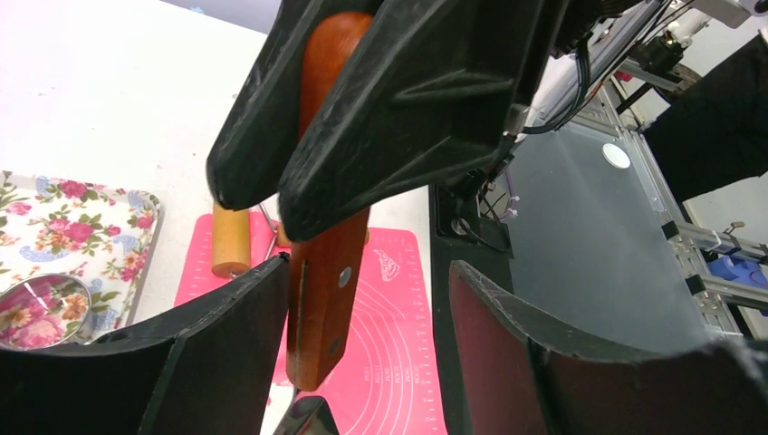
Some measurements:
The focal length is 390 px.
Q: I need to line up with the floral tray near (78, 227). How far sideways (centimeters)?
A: 32.0 cm to the left.
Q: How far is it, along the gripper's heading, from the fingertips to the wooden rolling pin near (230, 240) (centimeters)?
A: 17.1 cm.
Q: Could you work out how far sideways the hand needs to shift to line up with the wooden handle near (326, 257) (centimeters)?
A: 1.0 cm to the left.
